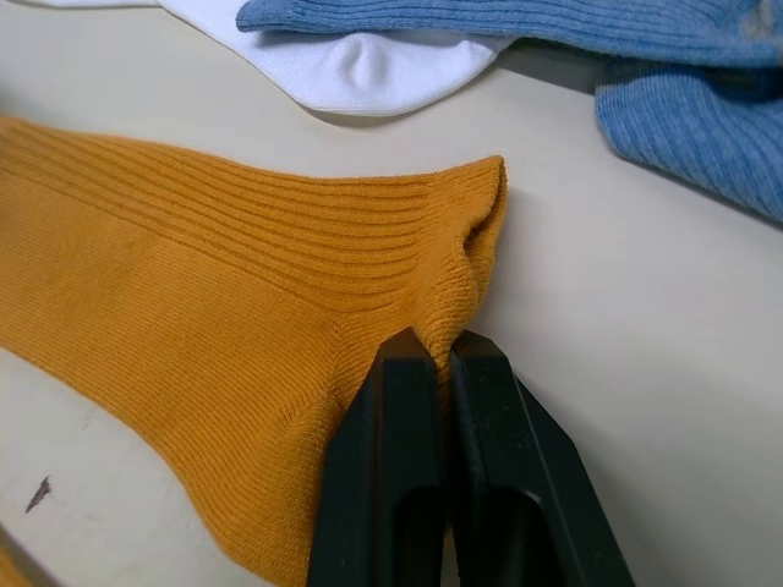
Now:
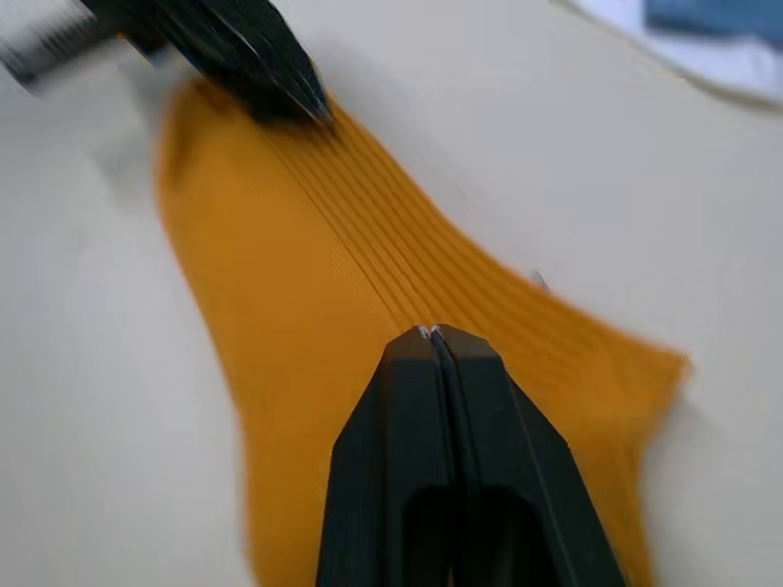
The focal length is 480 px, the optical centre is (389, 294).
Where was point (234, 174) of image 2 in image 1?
out of view
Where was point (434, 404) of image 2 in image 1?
on the gripper
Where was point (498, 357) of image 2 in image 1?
on the gripper
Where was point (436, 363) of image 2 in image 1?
on the gripper
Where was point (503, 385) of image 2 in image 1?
on the gripper
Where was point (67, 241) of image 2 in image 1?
out of view
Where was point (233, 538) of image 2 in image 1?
out of view
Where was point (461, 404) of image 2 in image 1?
on the gripper
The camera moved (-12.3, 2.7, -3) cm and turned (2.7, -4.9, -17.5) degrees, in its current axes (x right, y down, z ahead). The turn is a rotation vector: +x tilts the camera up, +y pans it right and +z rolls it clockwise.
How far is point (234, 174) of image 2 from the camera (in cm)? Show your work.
Same point in image 1: out of view, so can't triangulate
Depth by eye ≈ 16.8 cm
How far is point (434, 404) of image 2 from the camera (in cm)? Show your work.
Same point in image 1: it moves with the camera, so can't triangulate
Depth by eye ≈ 6.6 cm
